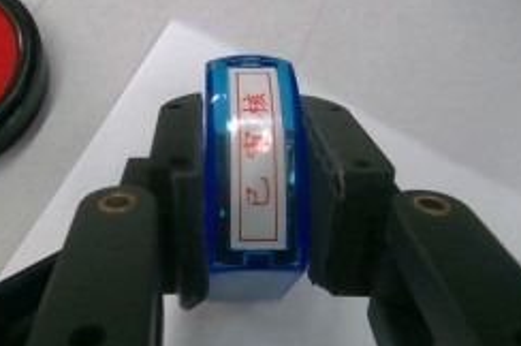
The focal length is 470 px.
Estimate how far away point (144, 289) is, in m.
0.060
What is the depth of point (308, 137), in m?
0.095
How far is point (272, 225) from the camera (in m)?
0.084
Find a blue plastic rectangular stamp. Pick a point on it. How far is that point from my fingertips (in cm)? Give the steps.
Where the fingertips would meet: at (238, 159), depth ≈ 10.8 cm
Blue plastic rectangular stamp: at (257, 189), depth ≈ 8.2 cm
Ahead = object depth - fingertip depth = 8.2 - 10.8 = -2.6 cm
Right of the fingertips ≈ 0.2 cm
Down from the fingertips ≈ 0.6 cm
Distance = √(ahead² + right² + down²) = √((-2.6)² + 0.2² + 0.6²) = 2.7 cm
